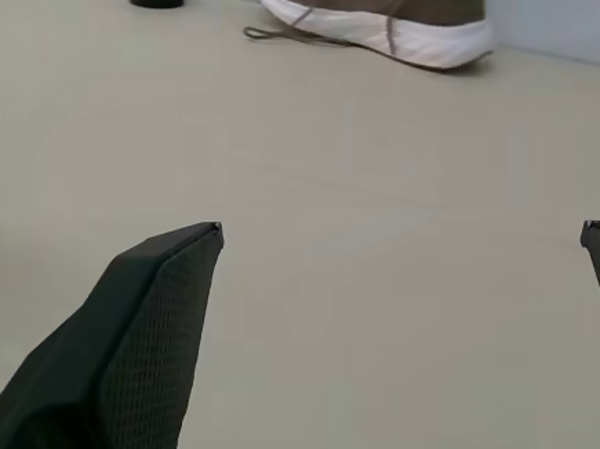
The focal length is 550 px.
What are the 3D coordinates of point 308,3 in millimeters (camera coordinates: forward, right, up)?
(523, 8, 218)

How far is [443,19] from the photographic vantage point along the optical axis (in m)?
0.481

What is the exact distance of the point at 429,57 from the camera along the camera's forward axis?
1.594 feet

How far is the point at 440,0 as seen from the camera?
1.556ft

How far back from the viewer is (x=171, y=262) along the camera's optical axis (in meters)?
0.081

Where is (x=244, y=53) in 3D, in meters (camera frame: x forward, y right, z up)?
(0.495, -0.050, 0.158)

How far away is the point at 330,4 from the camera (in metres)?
0.516

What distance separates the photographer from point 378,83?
1.507 ft

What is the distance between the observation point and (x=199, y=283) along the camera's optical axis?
0.094 metres

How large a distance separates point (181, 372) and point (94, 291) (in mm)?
19

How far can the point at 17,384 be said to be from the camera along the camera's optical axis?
0.208ft

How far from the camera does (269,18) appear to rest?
1.948 feet

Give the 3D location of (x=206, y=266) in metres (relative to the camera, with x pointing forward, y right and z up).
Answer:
(0.098, -0.016, -0.007)
